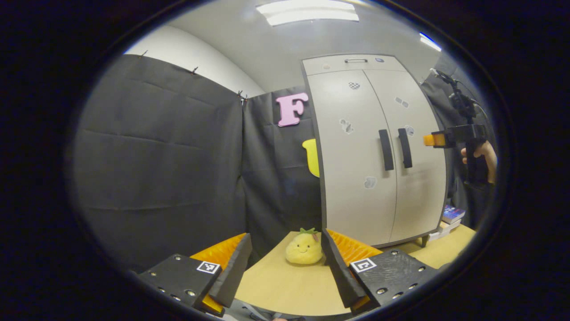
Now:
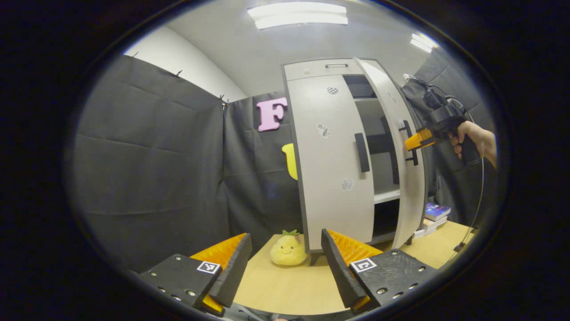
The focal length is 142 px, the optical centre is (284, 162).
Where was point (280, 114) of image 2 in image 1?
[300, 110]
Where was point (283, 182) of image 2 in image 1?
[303, 178]
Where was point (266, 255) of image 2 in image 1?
[281, 253]
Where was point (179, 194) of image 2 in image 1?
[197, 189]
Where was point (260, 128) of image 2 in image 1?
[280, 123]
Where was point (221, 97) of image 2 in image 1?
[239, 93]
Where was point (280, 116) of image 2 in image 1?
[300, 111]
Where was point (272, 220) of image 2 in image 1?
[290, 216]
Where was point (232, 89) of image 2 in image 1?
[250, 85]
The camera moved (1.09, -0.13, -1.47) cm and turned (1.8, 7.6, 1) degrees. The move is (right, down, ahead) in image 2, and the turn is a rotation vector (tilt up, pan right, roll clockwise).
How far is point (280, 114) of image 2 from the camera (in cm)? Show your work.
Match in image 1: (300, 110)
Lens distortion: too large to triangulate
Depth by eye ≈ 118.3 cm
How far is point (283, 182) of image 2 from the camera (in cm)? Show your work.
Match in image 1: (303, 178)
Lens distortion: small
Without the rotation = (303, 178) rotated by (-1.8, -7.6, -1) degrees = (284, 182)
Parallax in x = 284 - 283 = 1 px, too small to triangulate
Depth by eye ≈ 109.2 cm
